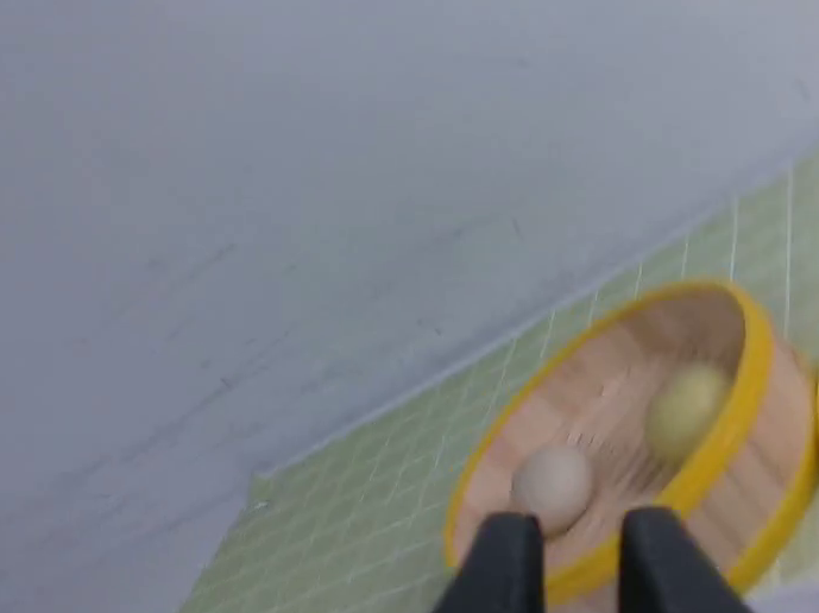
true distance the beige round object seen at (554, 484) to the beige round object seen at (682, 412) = 0.10 meters
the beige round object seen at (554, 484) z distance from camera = 0.63 meters
